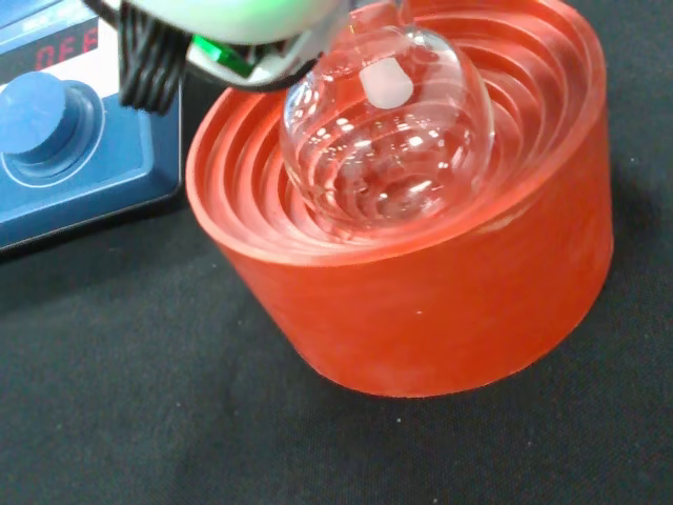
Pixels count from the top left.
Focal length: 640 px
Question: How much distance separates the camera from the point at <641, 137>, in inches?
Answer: 7.0 in

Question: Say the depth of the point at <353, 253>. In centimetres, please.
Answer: 11.5 cm

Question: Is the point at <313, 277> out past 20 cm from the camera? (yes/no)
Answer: No

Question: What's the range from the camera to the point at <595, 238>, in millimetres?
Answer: 139 mm

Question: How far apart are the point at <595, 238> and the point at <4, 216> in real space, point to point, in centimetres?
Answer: 18.4 cm

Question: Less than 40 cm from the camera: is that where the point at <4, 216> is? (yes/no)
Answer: Yes

